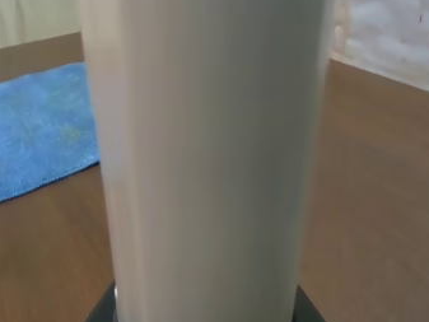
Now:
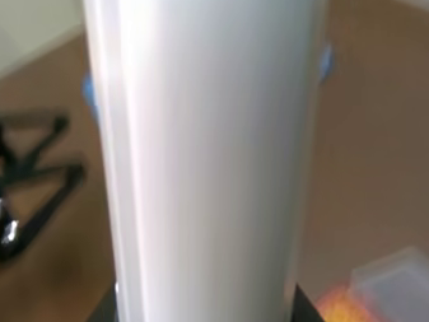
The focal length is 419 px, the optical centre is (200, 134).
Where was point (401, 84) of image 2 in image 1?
[326, 126]
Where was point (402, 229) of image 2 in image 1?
[320, 282]
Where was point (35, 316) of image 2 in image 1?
out of view
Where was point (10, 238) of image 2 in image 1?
out of view
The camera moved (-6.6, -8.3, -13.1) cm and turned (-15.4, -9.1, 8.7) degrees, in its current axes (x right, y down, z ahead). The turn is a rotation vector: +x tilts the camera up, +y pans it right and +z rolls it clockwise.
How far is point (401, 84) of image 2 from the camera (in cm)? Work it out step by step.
In image 1: (326, 126)
Lens distortion: small
Corrected for the turn = (326, 126) rotated by (15.4, 9.1, -8.7) degrees = (400, -22)
Disparity in y = -22 - 84 = -106 px
Pixels from centre = -22 - 134 = -156 px
Depth = (focal length * move down - pixels from centre * move ahead) / disparity = (419 * (-8.3) - (-156) * (-13.1)) / (-106) = (-3477.7 - 2043.6) / (-106) = -5521.3 / (-106) = 52.1 cm
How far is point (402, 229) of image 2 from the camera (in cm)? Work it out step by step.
In image 1: (320, 282)
Lens distortion: small
Corrected for the turn = (320, 282) rotated by (15.4, 9.1, -8.7) degrees = (401, 144)
Disparity in y = 144 - 229 = -85 px
Pixels from centre = 144 - 134 = 10 px
Depth = (focal length * move down - pixels from centre * move ahead) / disparity = (419 * (-8.3) - 10 * (-13.1)) / (-85) = (-3477.7 - (-131)) / (-85) = -3346.7 / (-85) = 39.4 cm
